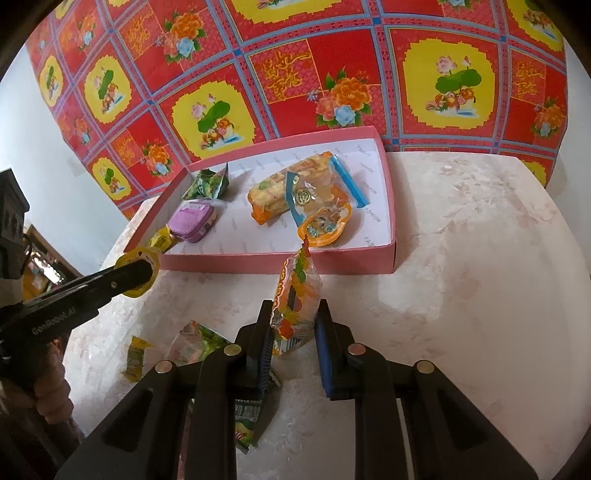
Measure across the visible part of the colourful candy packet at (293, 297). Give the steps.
Physical size: about 2.1 cm
Opposite edges: (275, 293), (319, 303)
Size in the image = sqrt((319 - 275)^2 + (303 - 293)^2) = 45 px
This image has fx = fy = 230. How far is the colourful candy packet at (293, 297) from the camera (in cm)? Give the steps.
Distance = focal length * physical size / size in the image = 230 * 2.1 / 45 = 10.7 cm
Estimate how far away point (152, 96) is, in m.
0.21
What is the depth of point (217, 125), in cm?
25.2
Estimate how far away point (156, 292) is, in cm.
20.0
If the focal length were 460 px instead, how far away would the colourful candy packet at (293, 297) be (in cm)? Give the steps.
Distance = focal length * physical size / size in the image = 460 * 2.1 / 45 = 21.5 cm
